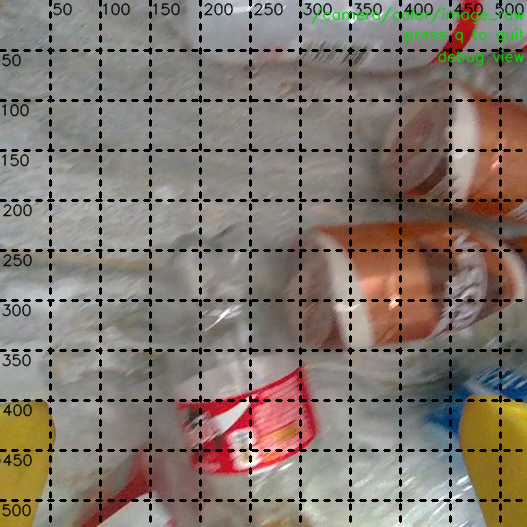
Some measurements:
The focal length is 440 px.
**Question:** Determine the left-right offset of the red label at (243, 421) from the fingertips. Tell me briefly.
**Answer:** 0.4cm left, roughly.

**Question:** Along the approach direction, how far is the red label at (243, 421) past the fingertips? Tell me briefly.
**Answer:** Roughly 5.9cm.

